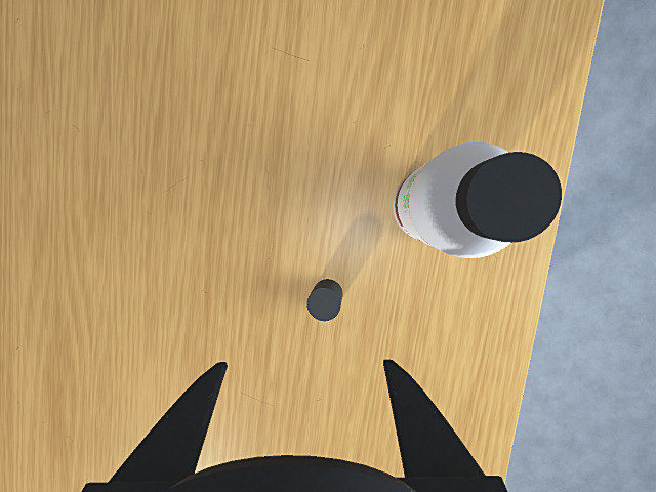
Operator: Give me the range from the camera to the cylinder located at <325, 299>.
Robot: approximately 8.7 inches
Operator: If I'm looking through this camera, how far away is the bottle located at <481, 200>?
Robot: approximately 4.2 inches
Operator: Let me know the depth of the surface at <365, 344>.
Robot: approximately 10.0 inches
Operator: Depth to the surface at <423, 365>, please.
Robot: approximately 9.8 inches
Operator: Say whether the surface at <211, 107> is located less than 20 inches from the camera that shot this. Answer yes or no.
Robot: yes
